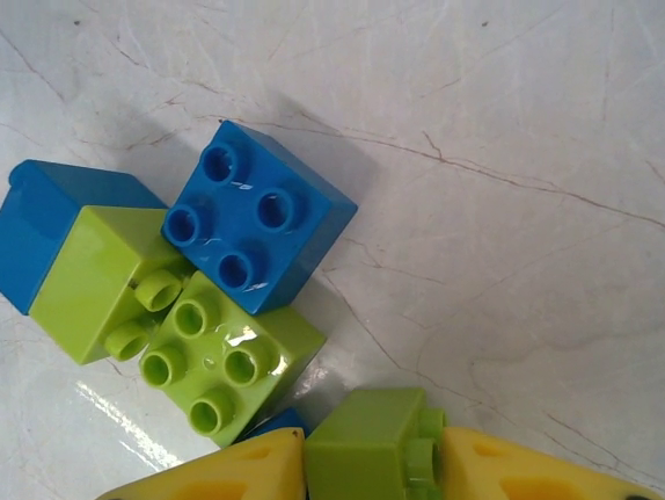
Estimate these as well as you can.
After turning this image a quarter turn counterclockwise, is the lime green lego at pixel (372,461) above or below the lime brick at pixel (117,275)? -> Above
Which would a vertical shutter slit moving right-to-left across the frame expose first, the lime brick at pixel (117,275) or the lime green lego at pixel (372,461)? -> The lime green lego
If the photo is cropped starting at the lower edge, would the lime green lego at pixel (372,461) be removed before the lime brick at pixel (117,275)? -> Yes
